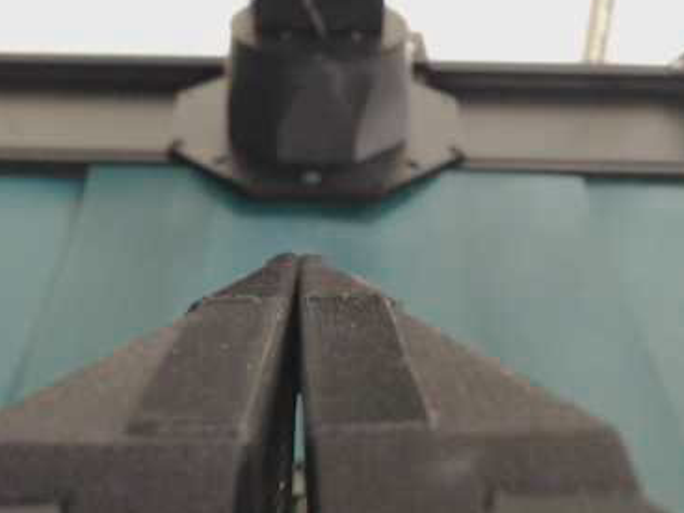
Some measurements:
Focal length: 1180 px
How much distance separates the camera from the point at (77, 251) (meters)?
0.623
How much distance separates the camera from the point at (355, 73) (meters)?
0.651
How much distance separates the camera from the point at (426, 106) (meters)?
0.771
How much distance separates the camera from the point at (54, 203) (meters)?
0.672
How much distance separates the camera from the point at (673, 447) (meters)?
0.504
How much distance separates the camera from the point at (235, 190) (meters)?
0.680
